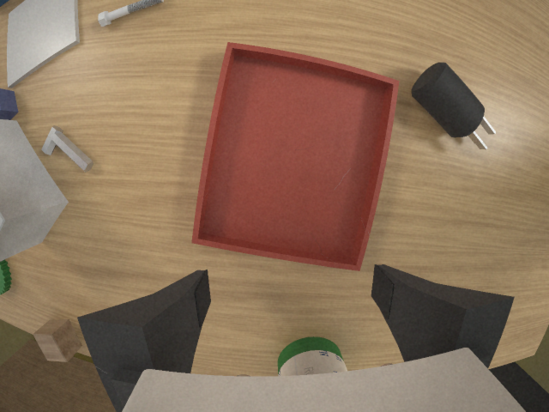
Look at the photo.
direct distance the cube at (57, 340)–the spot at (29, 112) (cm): 16.4
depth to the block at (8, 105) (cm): 13.0
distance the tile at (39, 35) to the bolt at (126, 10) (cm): 7.8
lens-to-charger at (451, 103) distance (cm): 12.4
